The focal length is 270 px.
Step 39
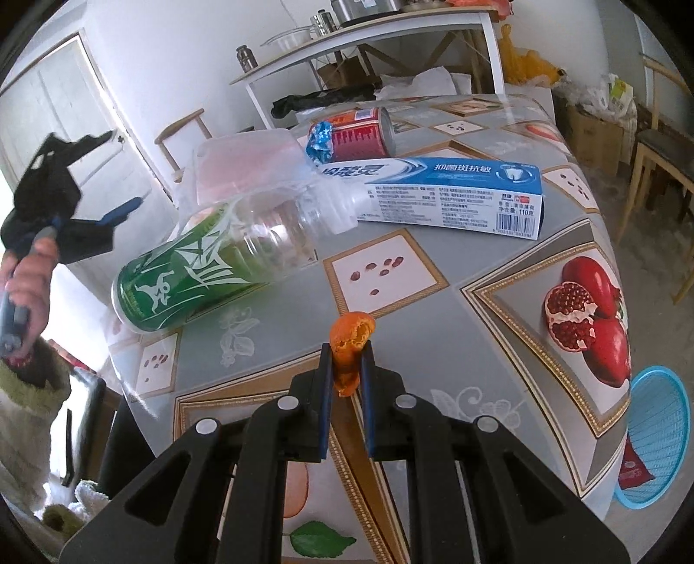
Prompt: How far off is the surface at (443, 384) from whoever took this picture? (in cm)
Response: 11.4 cm

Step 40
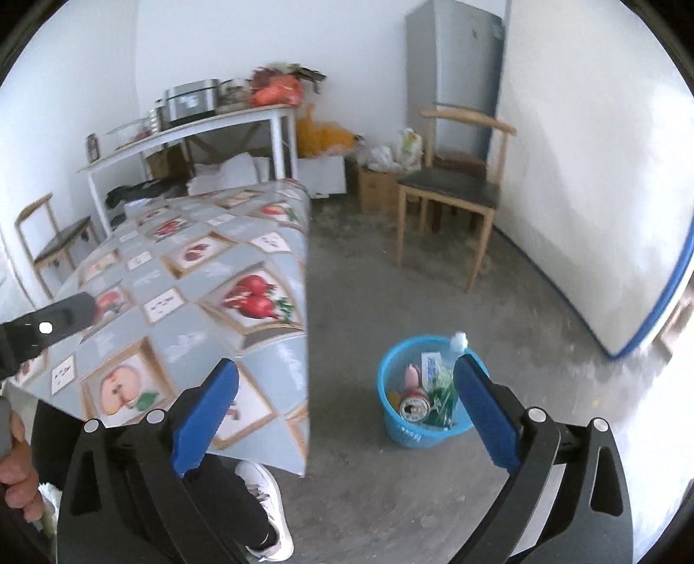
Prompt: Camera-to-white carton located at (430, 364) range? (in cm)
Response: 58.3 cm

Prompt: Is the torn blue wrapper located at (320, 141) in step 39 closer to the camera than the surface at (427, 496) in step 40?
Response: yes

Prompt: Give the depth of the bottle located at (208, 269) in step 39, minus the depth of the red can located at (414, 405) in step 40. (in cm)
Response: -31.1 cm

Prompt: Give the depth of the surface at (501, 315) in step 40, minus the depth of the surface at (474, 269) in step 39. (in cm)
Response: 79.8 cm

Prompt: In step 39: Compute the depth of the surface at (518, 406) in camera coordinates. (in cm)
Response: 9.0 cm

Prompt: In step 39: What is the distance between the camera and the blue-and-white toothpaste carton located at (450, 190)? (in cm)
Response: 15.7 cm

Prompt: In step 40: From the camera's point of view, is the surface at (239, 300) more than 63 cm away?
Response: no

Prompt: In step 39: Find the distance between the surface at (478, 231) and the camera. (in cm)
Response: 16.7 cm

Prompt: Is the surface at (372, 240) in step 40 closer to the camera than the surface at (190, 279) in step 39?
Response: no

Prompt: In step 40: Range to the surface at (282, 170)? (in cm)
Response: 103.0 cm

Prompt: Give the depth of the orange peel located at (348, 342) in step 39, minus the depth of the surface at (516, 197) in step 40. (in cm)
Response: -118.9 cm

